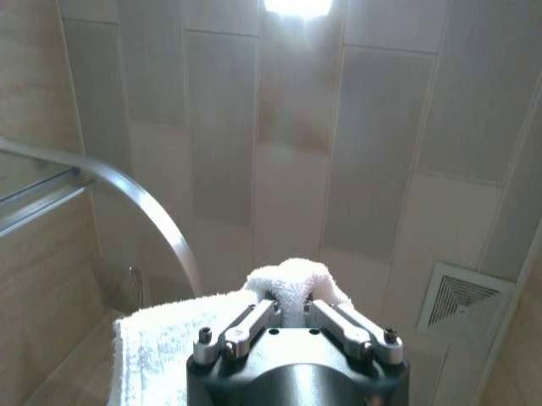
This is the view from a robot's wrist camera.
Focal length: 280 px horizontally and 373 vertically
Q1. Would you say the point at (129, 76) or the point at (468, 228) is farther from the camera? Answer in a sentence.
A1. My answer is the point at (129, 76).

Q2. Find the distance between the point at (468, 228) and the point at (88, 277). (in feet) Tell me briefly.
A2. roughly 5.8 feet

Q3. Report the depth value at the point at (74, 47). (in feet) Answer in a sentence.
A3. I'd say 4.1 feet.

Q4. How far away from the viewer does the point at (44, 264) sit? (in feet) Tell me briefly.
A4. 4.0 feet or so.

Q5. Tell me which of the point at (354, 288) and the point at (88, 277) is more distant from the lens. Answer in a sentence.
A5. My answer is the point at (88, 277).

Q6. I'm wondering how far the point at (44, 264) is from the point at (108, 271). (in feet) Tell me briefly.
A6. Estimated: 1.1 feet.

